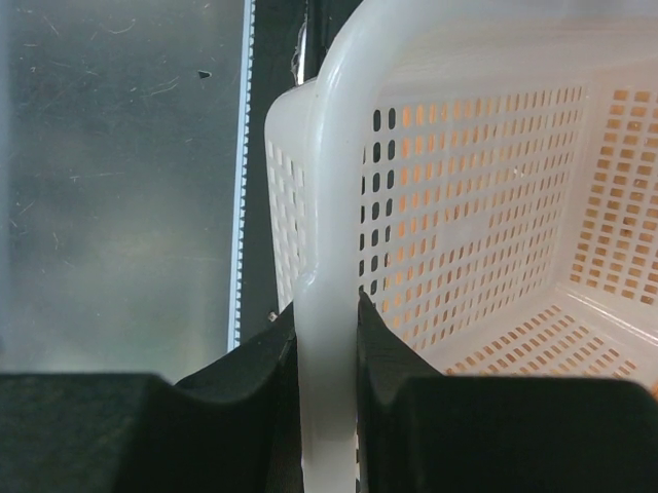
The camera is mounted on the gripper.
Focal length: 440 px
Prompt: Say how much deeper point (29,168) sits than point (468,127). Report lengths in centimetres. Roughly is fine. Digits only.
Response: 31

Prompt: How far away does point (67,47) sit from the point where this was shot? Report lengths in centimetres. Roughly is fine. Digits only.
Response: 50

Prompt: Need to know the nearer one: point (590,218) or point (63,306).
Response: point (590,218)

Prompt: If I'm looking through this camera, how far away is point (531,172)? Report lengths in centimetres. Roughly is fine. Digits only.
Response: 28

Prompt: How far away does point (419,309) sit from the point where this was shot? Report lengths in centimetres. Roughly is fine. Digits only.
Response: 25

